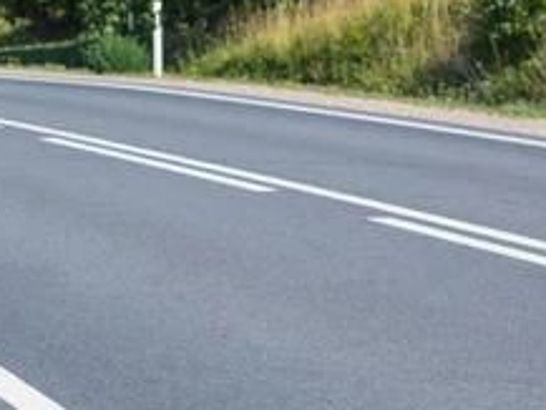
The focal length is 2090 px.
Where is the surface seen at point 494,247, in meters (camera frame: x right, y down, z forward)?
(1.23, 0.24, 11.73)

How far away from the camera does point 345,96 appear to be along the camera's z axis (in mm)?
25191

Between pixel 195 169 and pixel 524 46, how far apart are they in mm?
9299

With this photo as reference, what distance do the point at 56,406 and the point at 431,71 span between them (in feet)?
62.6

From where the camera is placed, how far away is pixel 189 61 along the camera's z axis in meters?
33.7

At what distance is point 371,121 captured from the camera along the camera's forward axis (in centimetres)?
2080

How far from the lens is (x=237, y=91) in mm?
26246

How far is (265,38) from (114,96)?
619 centimetres

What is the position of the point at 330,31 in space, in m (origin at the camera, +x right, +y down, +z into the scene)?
(0.81, -2.44, 29.66)

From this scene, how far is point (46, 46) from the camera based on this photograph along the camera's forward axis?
4697cm

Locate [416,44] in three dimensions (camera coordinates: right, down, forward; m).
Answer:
(1.86, -2.09, 27.41)

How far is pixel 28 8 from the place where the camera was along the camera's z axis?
54.4 m

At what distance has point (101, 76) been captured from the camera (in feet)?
104

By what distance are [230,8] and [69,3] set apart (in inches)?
708

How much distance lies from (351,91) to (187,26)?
34.1ft

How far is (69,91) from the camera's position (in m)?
27.2

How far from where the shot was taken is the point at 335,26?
29618mm
